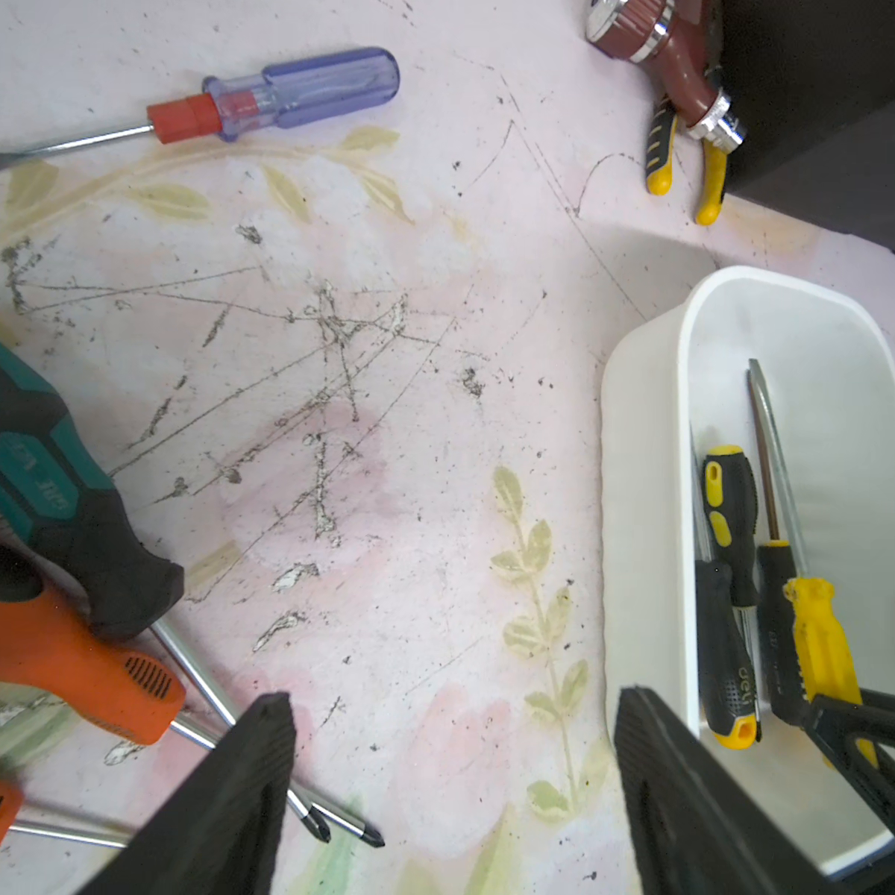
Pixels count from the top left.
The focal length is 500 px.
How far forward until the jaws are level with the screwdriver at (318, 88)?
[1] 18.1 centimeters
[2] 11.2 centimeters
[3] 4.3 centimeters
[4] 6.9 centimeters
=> 1
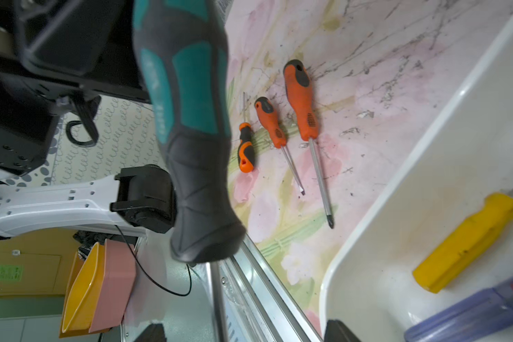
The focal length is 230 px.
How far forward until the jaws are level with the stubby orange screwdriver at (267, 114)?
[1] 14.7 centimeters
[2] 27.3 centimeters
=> 2
